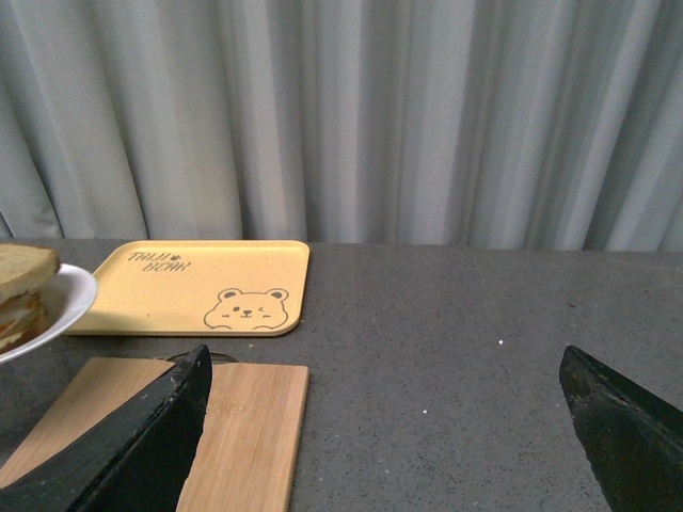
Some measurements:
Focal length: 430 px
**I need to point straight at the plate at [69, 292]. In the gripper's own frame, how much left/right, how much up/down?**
0.283 m left, 0.170 m down

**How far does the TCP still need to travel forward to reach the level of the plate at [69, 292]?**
About 0.274 m

